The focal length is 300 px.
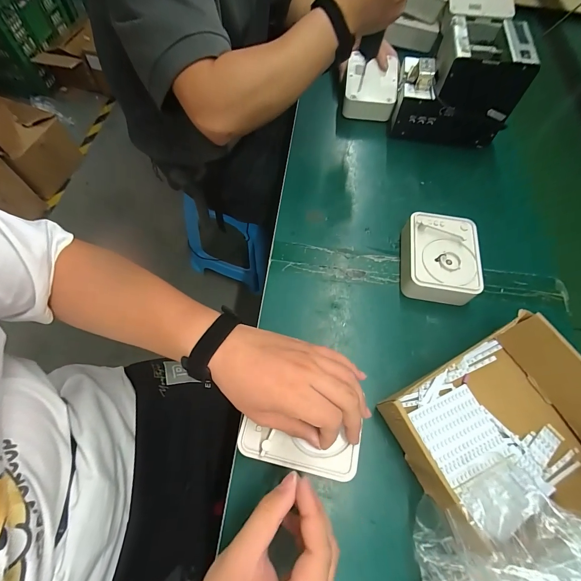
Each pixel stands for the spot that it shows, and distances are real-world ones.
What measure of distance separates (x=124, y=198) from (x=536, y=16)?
1.65m

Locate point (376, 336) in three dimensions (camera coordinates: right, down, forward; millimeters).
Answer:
(118, 64, 417)

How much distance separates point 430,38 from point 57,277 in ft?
2.75

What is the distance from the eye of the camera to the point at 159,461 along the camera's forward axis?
1.396ft

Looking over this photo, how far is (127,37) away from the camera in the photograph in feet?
1.38

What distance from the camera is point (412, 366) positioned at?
40.7 cm

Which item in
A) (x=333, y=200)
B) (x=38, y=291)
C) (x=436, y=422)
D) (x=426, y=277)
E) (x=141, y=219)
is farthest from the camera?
(x=141, y=219)

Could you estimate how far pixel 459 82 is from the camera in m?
0.47

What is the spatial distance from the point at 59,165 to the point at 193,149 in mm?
1164

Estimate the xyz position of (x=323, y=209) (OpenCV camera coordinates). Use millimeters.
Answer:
(56, -136, 510)

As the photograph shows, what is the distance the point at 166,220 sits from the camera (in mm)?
1596

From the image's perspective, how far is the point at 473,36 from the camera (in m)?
0.51

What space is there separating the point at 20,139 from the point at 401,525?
5.455ft

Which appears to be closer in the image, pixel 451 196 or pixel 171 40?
pixel 171 40

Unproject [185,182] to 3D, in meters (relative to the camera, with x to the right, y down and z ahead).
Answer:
(-0.258, -0.265, 0.746)

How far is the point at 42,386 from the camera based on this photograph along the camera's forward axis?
0.35 meters

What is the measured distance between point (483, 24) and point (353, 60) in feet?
0.69

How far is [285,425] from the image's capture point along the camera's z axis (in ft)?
0.97

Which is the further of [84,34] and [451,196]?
[84,34]

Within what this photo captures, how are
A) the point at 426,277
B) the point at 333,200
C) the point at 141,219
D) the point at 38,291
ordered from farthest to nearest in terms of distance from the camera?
the point at 141,219, the point at 333,200, the point at 426,277, the point at 38,291

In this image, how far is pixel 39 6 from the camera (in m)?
1.48

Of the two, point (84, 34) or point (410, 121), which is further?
point (84, 34)

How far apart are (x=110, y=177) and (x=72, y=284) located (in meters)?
1.41
